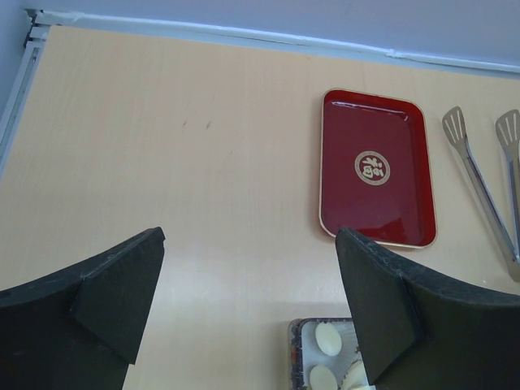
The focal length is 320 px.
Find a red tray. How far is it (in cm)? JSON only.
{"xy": [376, 180], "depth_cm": 46.3}
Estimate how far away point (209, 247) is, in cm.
39.6
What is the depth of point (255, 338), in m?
0.368
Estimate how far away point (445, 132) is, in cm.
51.3
